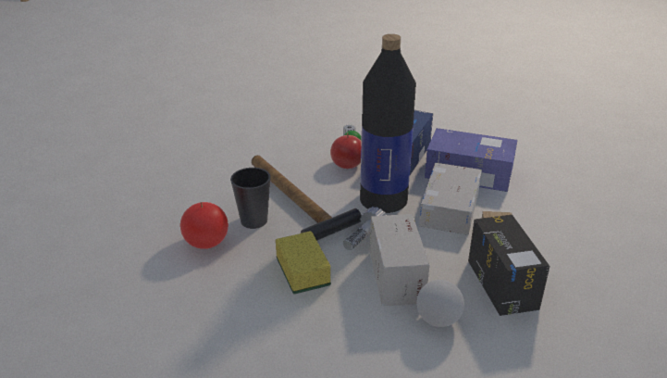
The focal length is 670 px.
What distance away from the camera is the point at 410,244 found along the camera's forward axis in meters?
1.004

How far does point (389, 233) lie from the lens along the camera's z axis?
1.025 metres

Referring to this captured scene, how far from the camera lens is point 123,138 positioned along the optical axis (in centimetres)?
143.2

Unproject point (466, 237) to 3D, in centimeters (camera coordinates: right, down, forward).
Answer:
(22.6, 8.2, 114.1)

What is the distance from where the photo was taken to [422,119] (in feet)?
4.383

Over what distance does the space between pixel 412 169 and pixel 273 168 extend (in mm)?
269

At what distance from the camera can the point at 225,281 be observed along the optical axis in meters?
1.048

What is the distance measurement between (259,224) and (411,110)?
32.4 centimetres

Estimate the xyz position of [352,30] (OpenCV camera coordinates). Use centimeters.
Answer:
(5.7, -46.5, 196.7)

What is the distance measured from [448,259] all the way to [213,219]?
1.271 feet

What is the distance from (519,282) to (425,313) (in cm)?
14.2

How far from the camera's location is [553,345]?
93.8 cm

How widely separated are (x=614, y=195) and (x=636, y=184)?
6.4 centimetres

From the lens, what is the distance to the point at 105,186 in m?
1.275

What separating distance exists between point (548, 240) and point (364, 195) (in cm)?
32.3

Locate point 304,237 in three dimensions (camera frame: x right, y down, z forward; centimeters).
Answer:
(-4.6, 7.8, 107.6)

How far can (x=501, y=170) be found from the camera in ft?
4.054

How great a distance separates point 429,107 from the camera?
5.071 ft
